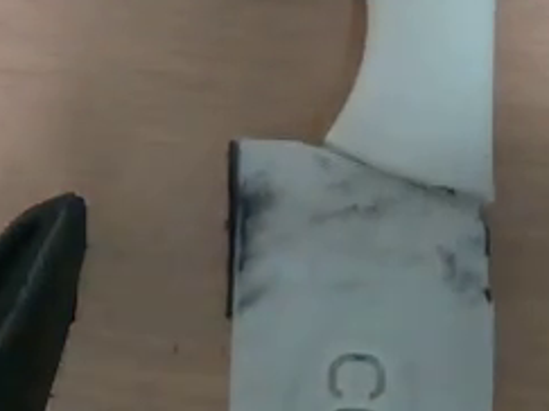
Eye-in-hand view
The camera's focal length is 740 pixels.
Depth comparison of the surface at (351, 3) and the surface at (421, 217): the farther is the surface at (351, 3).
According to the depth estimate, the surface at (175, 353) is 0.15 metres from the camera.
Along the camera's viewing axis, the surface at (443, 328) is 0.12 metres out.
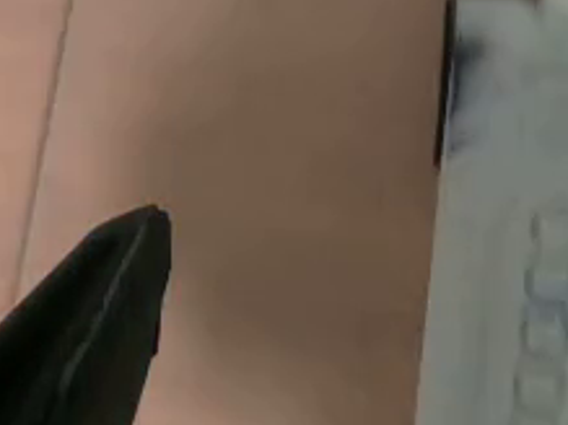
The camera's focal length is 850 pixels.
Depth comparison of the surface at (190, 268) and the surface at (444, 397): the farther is the surface at (190, 268).
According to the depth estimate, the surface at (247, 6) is 0.18 metres from the camera.
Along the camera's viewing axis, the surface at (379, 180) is 0.17 metres out.
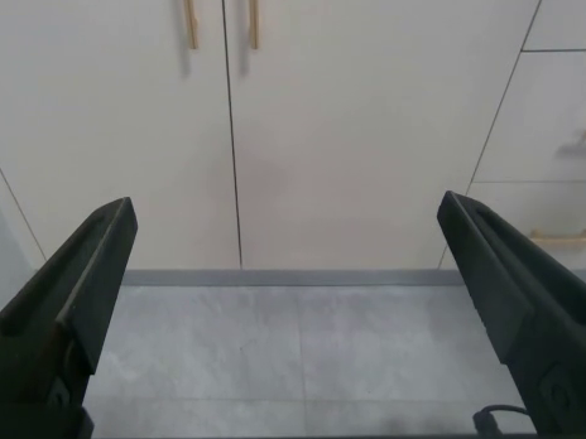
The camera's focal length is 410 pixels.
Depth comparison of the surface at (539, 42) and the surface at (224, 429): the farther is the surface at (224, 429).
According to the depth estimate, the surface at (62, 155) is 0.65 metres from the camera.
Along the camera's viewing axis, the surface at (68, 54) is 0.55 metres out.
